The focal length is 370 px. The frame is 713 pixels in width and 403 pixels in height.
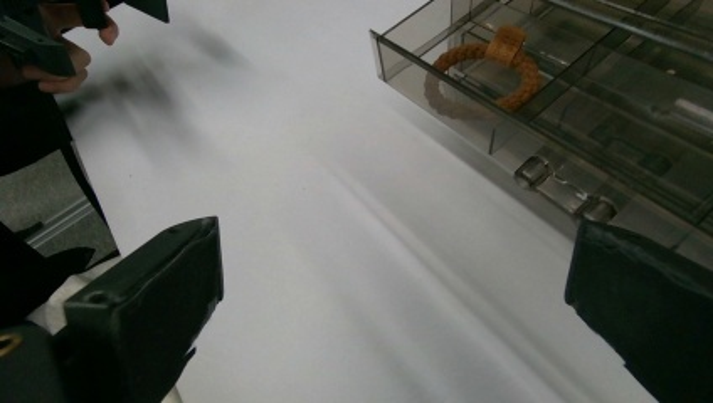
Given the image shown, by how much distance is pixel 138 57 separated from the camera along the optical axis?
0.396m

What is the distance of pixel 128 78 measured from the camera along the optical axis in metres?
0.381

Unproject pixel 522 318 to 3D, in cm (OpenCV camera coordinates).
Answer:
(8.8, 6.1, 19.1)

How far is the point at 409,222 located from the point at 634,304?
161 millimetres

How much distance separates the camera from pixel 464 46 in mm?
189

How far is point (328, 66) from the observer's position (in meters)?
0.325

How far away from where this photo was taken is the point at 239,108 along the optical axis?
321 mm

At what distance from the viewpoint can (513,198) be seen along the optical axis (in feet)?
0.740

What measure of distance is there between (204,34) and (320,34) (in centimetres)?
13.9

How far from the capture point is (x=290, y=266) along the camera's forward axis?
0.233 meters

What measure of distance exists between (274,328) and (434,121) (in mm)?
179

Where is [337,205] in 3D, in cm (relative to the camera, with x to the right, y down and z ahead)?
(-1.2, 0.2, 24.9)

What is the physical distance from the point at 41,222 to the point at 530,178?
5.555ft

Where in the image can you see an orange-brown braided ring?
[483, 74]

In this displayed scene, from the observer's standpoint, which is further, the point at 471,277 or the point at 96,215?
the point at 96,215

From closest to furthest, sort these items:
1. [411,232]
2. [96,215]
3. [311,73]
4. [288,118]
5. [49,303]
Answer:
1. [411,232]
2. [288,118]
3. [311,73]
4. [49,303]
5. [96,215]

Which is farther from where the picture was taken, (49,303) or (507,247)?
(49,303)

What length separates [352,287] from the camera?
21.8cm
